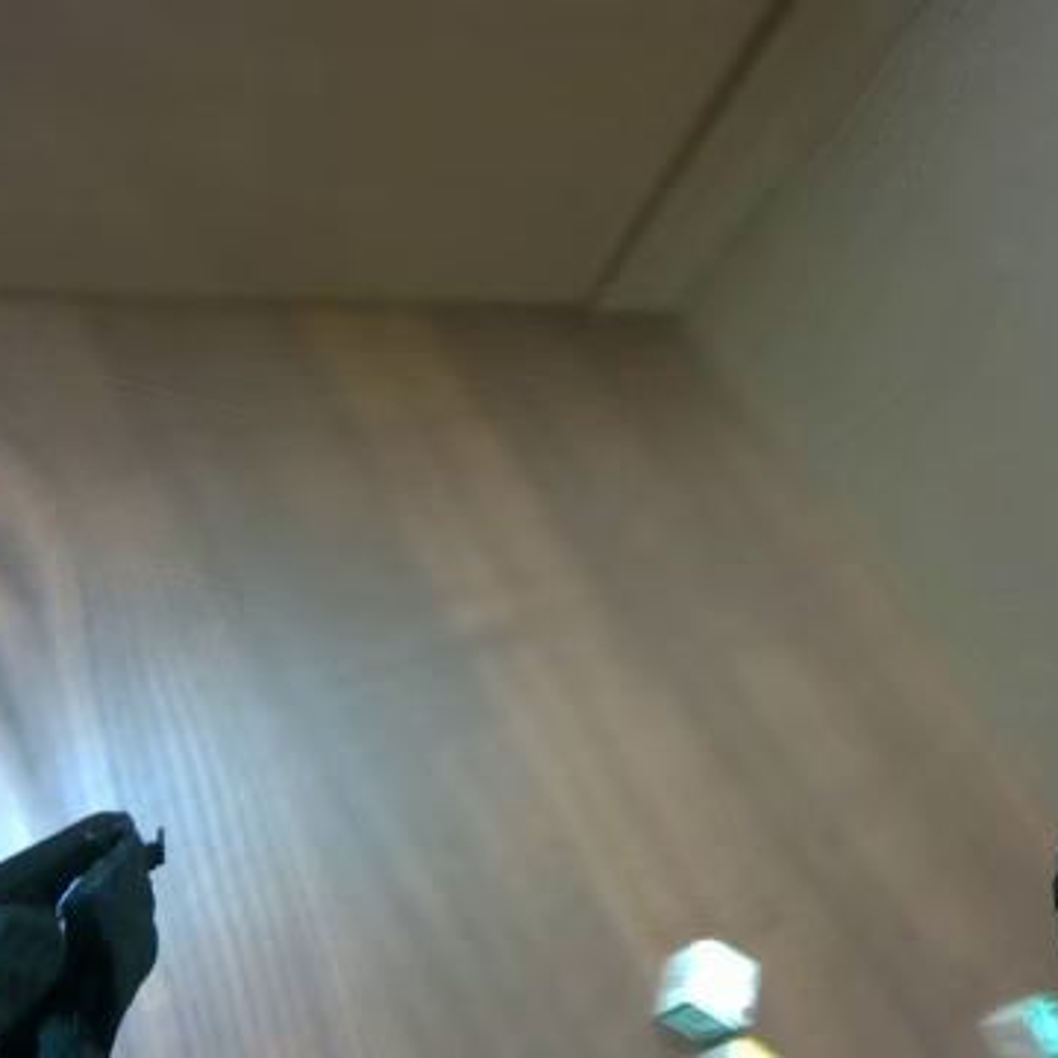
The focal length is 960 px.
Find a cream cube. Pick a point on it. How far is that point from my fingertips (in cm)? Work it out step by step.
Where the fingertips would meet: pixel (612, 868), depth ≈ 9.5 cm
Cream cube: pixel (709, 988), depth ≈ 42.8 cm
Forward = object depth - fingertip depth = 42.8 - 9.5 = 33.3 cm
Right of the fingertips ≈ 4.0 cm
Down from the fingertips ≈ 17.3 cm
Total distance = sqrt(forward^2 + right^2 + down^2) = sqrt(33.3^2 + 4.0^2 + 17.3^2) = 37.7 cm
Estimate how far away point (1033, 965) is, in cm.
58.9
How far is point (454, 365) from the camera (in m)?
0.670
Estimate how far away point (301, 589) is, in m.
0.489
